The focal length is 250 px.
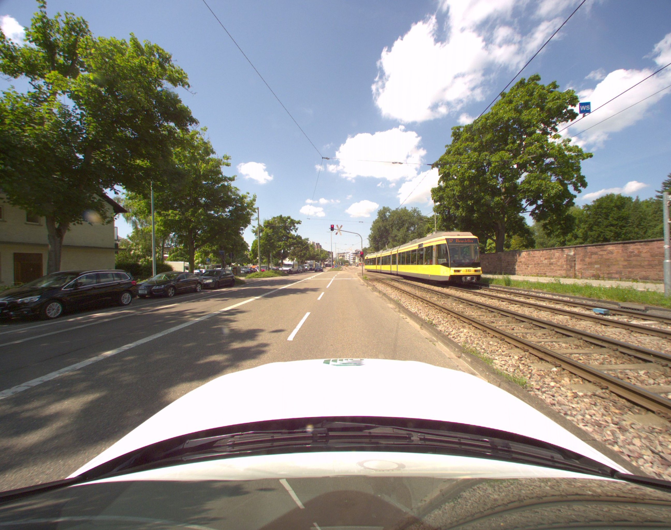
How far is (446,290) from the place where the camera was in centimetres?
1421

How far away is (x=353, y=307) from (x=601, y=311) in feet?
23.5

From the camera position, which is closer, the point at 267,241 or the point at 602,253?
the point at 602,253

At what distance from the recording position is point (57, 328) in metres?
7.00

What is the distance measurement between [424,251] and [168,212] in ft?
61.5

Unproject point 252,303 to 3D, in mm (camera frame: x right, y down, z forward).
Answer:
(-3548, 1593, 10200)

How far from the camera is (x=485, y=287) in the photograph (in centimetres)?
1494

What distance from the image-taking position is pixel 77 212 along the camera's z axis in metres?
11.5

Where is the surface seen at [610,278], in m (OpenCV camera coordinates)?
(14.73, 0.80, 13.69)

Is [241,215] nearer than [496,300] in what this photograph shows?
No

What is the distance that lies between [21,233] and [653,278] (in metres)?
34.8

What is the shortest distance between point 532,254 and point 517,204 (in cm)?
952

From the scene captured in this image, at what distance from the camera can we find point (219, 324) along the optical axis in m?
6.65

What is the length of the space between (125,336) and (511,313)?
973 cm

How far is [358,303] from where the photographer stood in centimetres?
998

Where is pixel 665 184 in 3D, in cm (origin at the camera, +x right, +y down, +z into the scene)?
(9567, -2301, 7380)

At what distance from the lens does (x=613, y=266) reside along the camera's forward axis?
13.5 meters

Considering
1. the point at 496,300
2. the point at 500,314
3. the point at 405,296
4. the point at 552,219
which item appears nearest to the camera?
the point at 500,314

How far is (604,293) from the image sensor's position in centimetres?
852

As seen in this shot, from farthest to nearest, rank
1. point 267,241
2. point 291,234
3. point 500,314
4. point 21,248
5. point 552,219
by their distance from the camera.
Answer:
point 291,234, point 267,241, point 552,219, point 21,248, point 500,314

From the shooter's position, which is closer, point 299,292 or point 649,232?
point 299,292

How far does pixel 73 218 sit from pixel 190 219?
31.9 ft

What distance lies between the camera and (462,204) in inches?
855
